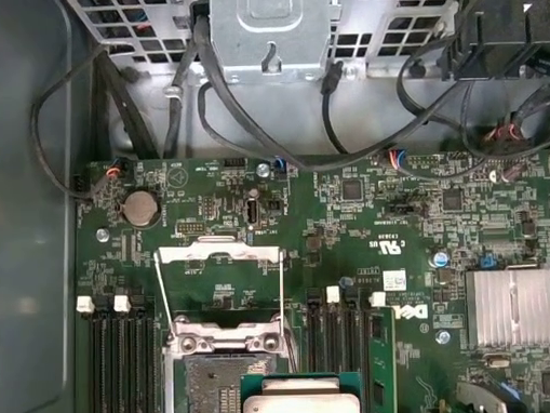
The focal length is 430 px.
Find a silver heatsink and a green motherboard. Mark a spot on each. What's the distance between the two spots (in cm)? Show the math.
Silver heatsink: at (511, 308), depth ~ 23.4 cm
Green motherboard: at (381, 245), depth ~ 24.7 cm
Difference in the image plane ~ 7.7 cm
Depth difference = 24.7 - 23.4 = 1.3 cm
Total distance = sqrt(difference in the image plane**2 + depth difference**2) = sqrt(7.7**2 + 1.3**2) = 7.8 cm
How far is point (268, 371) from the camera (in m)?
0.238
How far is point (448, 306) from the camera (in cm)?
24.4
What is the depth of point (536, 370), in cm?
24.1
